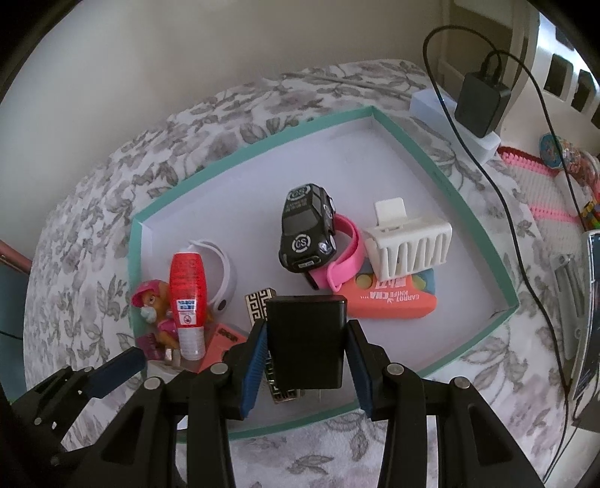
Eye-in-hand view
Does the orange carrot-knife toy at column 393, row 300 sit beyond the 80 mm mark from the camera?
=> Yes
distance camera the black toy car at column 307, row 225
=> Approx. 131 mm
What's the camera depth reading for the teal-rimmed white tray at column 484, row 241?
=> Approx. 132 mm
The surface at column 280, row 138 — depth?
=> Approx. 198 mm
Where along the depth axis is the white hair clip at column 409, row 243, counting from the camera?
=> Approx. 117 mm
